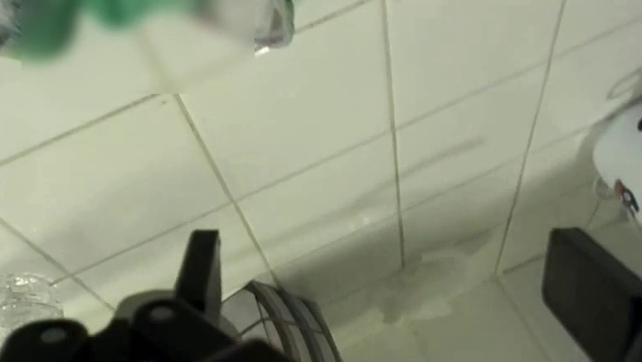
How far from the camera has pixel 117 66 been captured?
0.858 ft

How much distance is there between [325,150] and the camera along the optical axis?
379 millimetres

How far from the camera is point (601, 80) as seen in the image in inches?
17.71

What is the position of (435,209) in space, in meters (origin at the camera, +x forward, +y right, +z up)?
(0.511, 0.093, -0.023)

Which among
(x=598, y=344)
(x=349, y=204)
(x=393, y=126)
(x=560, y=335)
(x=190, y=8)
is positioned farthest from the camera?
(x=560, y=335)

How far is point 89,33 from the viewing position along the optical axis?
0.796 feet

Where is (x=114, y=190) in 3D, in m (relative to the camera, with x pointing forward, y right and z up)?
(0.324, -0.113, -0.005)

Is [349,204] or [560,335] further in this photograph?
[560,335]

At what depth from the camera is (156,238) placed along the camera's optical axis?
37.7 centimetres

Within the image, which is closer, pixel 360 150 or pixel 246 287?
pixel 360 150

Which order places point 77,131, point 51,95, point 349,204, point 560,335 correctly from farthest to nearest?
1. point 560,335
2. point 349,204
3. point 77,131
4. point 51,95

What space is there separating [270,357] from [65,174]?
0.241 metres

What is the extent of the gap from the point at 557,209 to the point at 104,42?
1.662ft

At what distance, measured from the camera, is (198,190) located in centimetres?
35.5

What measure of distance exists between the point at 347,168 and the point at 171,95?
15.1 cm

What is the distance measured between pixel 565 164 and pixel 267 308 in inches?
11.32

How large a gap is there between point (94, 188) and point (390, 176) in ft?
0.681

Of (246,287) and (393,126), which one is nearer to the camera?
(393,126)

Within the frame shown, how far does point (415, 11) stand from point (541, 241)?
0.447 metres

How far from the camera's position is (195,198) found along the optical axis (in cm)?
36.0

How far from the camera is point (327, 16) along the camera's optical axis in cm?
28.9

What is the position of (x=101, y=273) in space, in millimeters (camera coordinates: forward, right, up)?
(381, -141, -59)

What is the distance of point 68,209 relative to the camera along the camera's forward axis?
1.051ft
